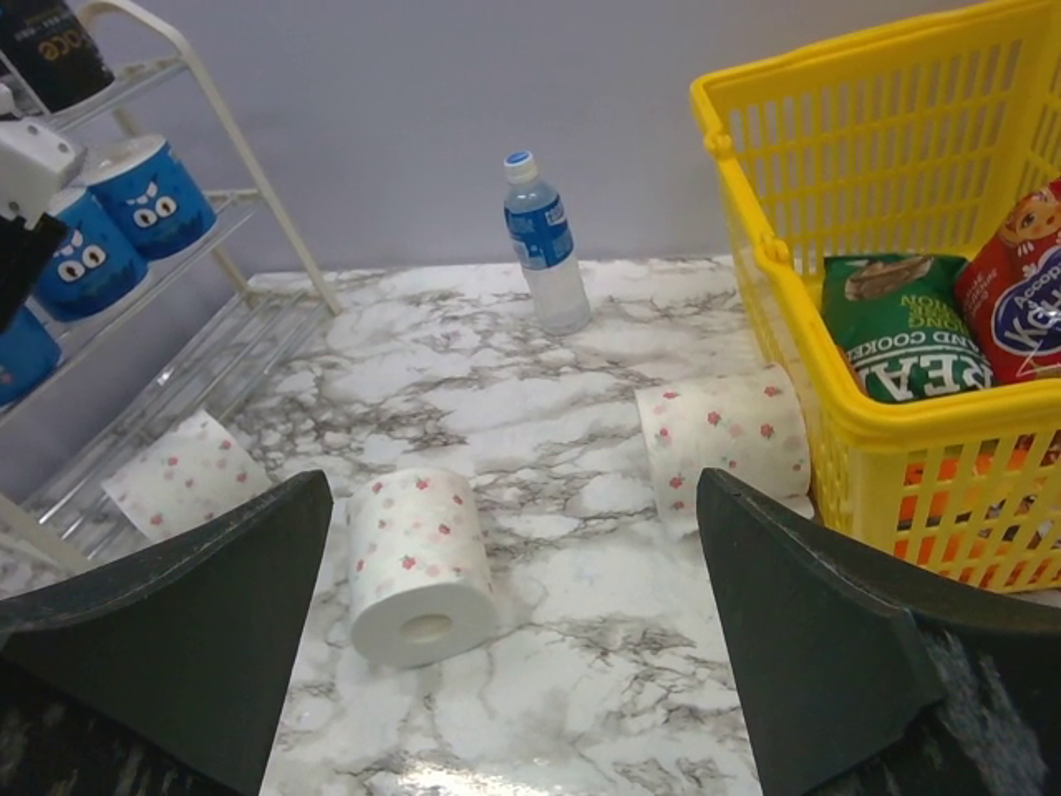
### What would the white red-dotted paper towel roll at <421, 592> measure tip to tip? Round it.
15 cm

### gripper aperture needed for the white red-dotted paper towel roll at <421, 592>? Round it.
10 cm

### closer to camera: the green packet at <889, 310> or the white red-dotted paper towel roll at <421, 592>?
the white red-dotted paper towel roll

